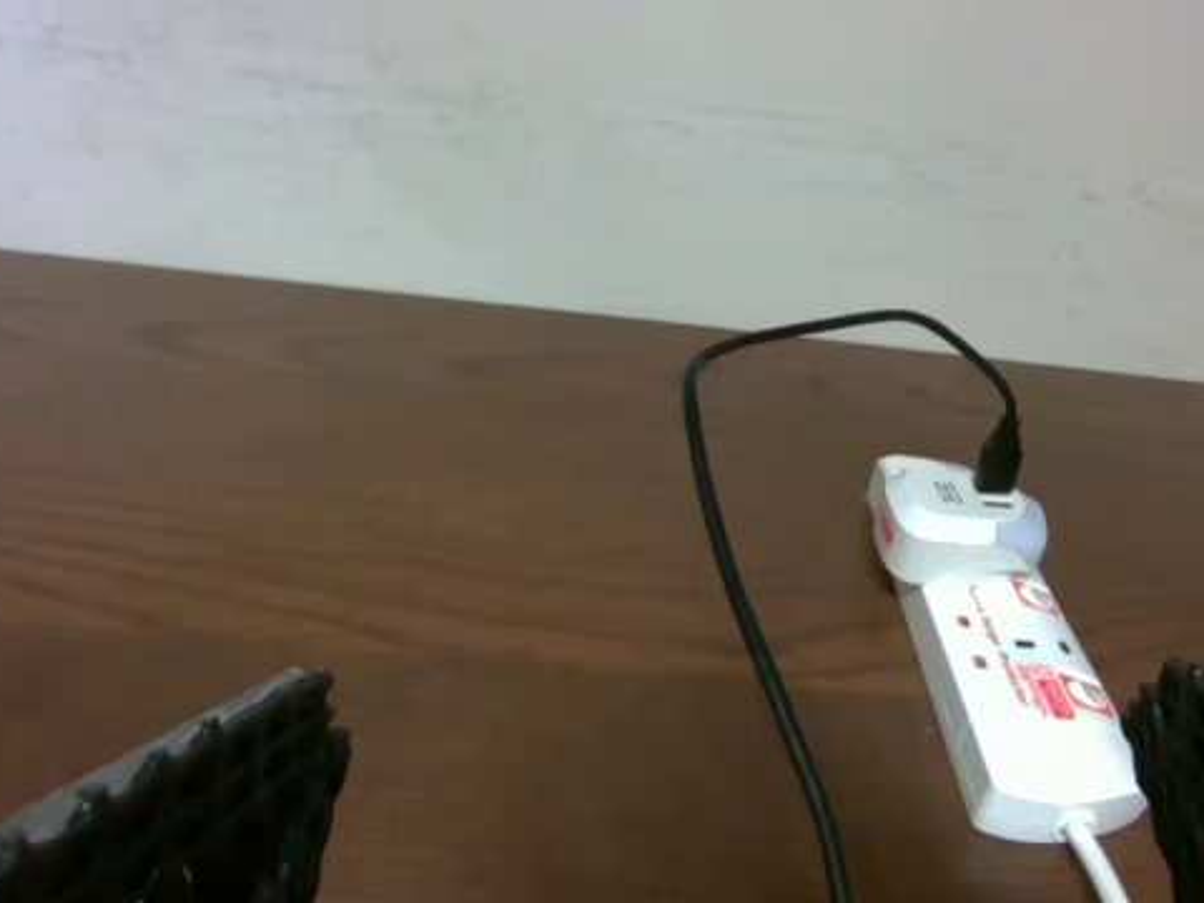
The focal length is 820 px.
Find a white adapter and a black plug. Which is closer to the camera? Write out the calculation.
White adapter: at (1029, 716), depth ≈ 29.6 cm
Black plug: at (1002, 465), depth ≈ 37.5 cm
Comparison: 29.6 < 37.5
Answer: white adapter
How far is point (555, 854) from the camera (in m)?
0.251
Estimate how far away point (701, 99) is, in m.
0.536
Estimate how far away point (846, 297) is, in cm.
60.7
